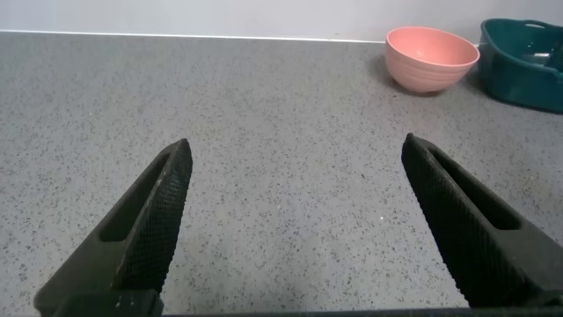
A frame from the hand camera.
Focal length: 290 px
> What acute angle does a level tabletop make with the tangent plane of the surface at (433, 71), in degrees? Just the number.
71
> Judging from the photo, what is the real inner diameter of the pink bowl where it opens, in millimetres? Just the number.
135
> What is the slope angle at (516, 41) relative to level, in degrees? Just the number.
67
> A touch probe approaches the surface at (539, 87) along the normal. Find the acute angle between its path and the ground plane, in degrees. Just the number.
22
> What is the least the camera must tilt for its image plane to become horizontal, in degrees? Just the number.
44
